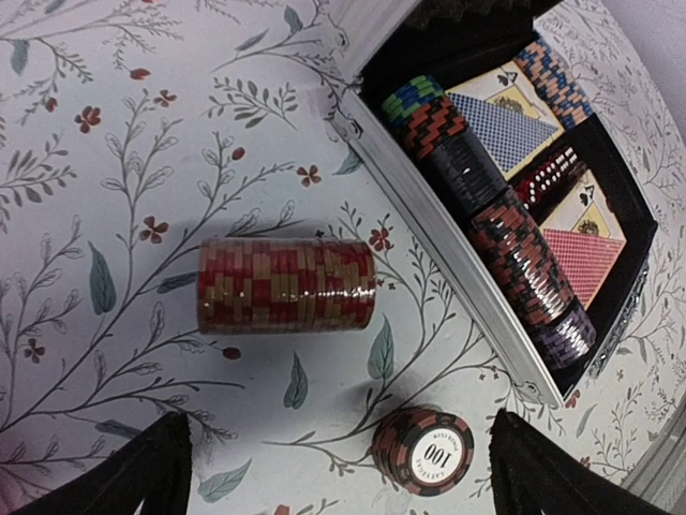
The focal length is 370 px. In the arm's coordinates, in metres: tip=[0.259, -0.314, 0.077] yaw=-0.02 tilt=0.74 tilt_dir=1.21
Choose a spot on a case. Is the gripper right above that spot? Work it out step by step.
Case: pixel (362, 61)
Going straight down, the gripper lands at: (296, 399)
Gap right in the image: about 0.014 m
Gap up in the image: about 0.144 m
Image right, in the arm's axes = (cos(yaw), sin(yaw)) = (cos(-0.02), sin(-0.02)) = (1.000, -0.020)
Image up, in the arm's axes = (-sin(yaw), cos(yaw)) = (0.020, 1.000)
Move = gap right * image right + gap up * image up = 0.014 * (1.000, -0.020) + 0.144 * (0.020, 1.000) = (0.017, 0.144) m
New position = tip + move = (0.259, -0.314) + (0.017, 0.144) = (0.276, -0.170) m
Length of the move = sqrt(0.017^2 + 0.144^2) = 0.145 m
Lined up (within 0.02 m)? 0.145 >= 0.02, so no
